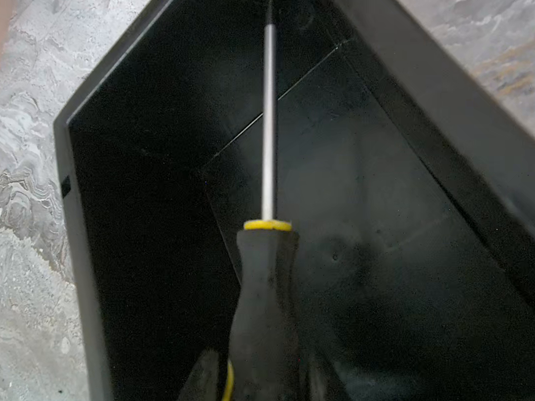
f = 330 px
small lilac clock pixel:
no small lilac clock visible
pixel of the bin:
(143,205)
